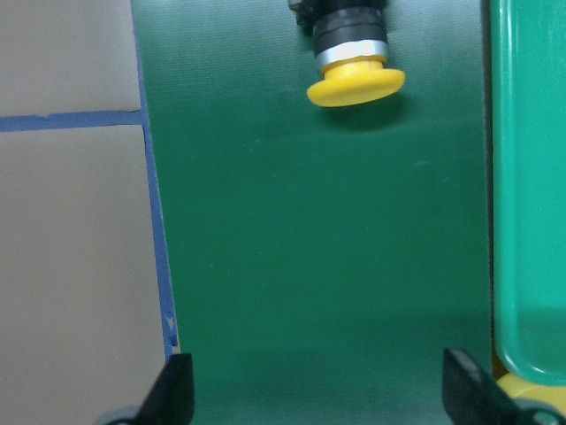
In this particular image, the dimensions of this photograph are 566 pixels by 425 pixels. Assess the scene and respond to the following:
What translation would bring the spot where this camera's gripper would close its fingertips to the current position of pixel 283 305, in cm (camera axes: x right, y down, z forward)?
(-1.3, -1.4, 3.8)

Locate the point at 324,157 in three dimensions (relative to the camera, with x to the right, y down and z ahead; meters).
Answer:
(0.016, -0.024, 0.184)

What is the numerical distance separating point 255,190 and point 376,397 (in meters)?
0.117

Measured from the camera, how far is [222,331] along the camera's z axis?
0.669 feet

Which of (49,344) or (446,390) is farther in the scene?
(49,344)

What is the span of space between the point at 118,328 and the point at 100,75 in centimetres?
17.0

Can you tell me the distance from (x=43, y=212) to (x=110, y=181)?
55 millimetres

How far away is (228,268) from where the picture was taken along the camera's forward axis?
19.8 cm

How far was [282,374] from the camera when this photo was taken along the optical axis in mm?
204

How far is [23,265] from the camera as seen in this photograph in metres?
0.288

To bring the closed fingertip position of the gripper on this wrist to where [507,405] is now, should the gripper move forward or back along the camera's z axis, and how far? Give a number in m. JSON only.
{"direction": "back", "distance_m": 0.050}

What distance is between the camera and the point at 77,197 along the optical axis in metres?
0.274

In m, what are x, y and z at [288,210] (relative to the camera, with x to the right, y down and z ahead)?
(0.000, 0.000, 0.190)

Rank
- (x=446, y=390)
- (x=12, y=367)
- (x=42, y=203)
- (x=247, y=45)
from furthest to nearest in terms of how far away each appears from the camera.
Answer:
(x=12, y=367)
(x=42, y=203)
(x=247, y=45)
(x=446, y=390)

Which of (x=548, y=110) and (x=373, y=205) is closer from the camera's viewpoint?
(x=373, y=205)

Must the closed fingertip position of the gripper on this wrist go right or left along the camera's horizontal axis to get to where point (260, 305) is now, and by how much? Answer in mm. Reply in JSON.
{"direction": "left", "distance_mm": 24}

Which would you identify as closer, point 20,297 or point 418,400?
point 418,400

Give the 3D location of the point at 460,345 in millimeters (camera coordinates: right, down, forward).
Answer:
(80, 63, 189)

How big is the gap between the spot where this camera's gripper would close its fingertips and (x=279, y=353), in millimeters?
46

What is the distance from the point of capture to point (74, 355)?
0.964ft

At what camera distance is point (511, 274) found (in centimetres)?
22.0

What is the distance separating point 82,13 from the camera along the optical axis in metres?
0.254

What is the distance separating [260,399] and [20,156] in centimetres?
22.3

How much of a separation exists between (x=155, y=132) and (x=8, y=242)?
0.176 metres

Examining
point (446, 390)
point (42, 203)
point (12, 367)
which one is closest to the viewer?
point (446, 390)

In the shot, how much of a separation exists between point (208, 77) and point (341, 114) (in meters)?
0.062

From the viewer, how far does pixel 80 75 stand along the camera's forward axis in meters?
0.261
